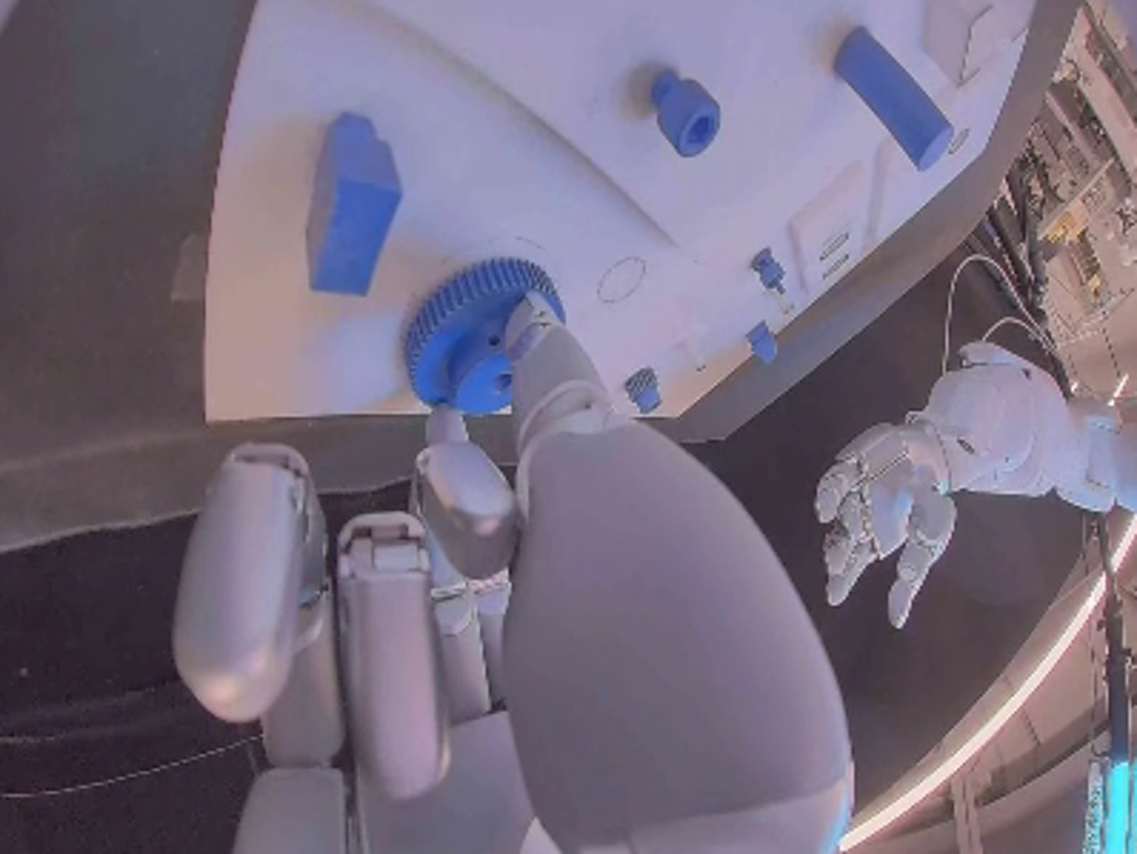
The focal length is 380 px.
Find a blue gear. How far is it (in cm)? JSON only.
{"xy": [478, 327], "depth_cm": 12.1}
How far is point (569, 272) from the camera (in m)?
0.14
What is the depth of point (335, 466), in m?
0.17
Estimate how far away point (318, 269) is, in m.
0.06
